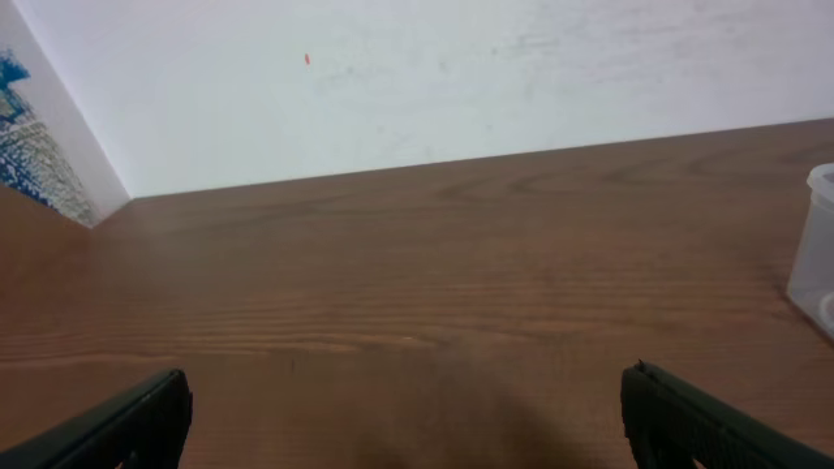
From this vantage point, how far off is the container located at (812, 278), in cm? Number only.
27.8
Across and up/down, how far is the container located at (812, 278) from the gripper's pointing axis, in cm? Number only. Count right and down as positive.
[+26.2, +7.6]
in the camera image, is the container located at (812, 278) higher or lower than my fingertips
higher
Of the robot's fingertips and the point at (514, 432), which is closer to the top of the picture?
the robot's fingertips
